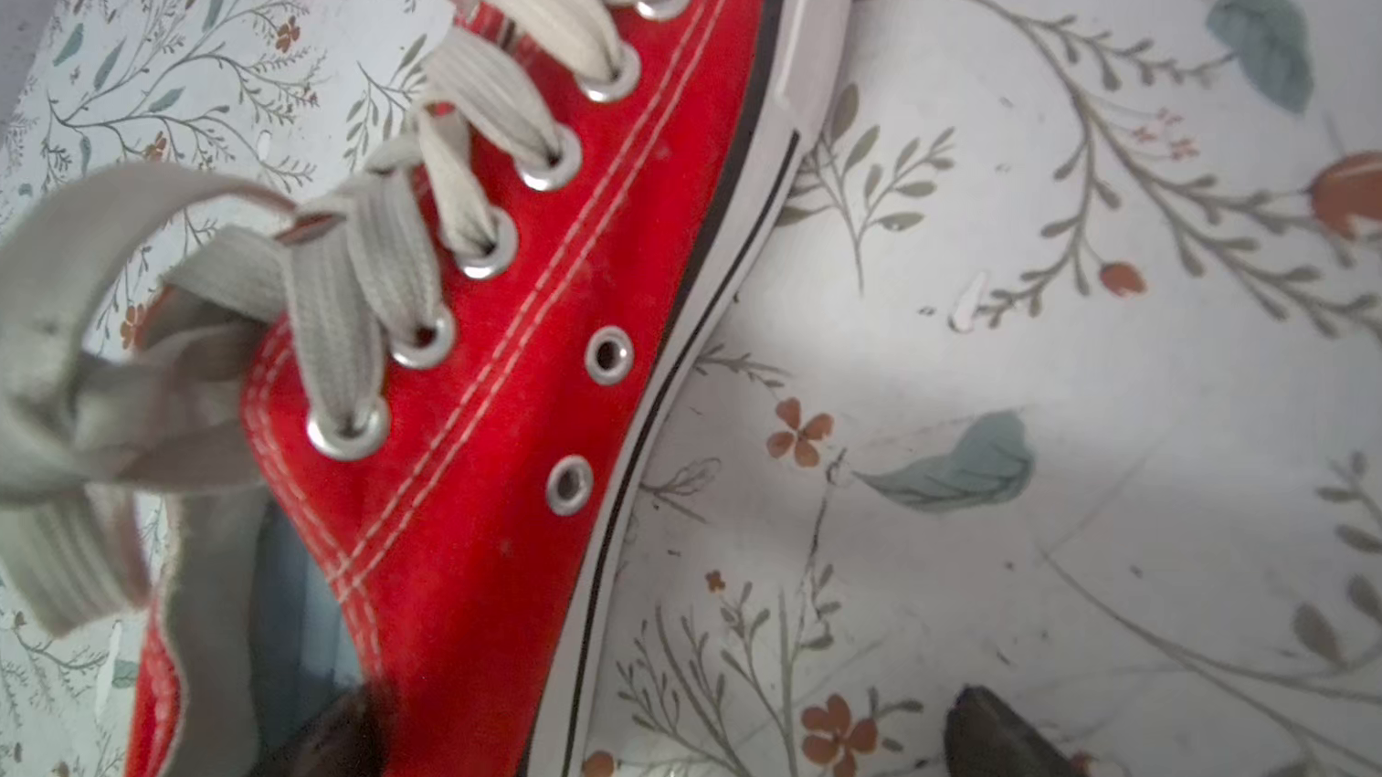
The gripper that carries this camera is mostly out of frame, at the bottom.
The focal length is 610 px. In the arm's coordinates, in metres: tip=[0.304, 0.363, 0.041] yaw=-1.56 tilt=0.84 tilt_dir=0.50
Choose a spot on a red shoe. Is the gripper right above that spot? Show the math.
Red shoe: pixel (452, 486)
Going straight down, the gripper lands at: (729, 696)
Error right in the picture ≈ -0.018 m
Error up in the picture ≈ 0.032 m
Picture right, in the arm's axes = (cos(yaw), sin(yaw)) = (cos(-1.56), sin(-1.56)) = (0.011, -1.000)
Picture up, in the arm's axes = (-sin(yaw), cos(yaw)) = (1.000, 0.011)
Move = error right · picture right + error up · picture up = -0.018 · (0.011, -1.000) + 0.032 · (1.000, 0.011) = (0.032, 0.018) m
Goal = tip + move = (0.304, 0.363) + (0.032, 0.018) = (0.336, 0.381) m
Length of the move = √(0.032² + 0.018²) = 0.037 m
Lined up (within 0.02 m)? 0.037 ≥ 0.02, so no
